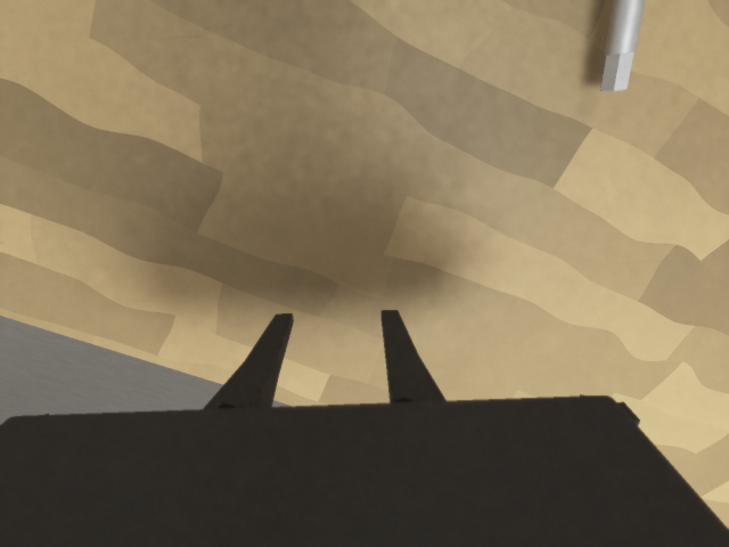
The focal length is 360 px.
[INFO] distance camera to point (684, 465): 8.0in.
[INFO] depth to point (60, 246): 5.6in.
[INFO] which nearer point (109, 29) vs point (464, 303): Point (109, 29).
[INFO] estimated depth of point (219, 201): 5.3in.
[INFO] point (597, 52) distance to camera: 4.6in.
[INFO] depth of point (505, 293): 6.1in.
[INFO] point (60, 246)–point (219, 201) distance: 2.7in.
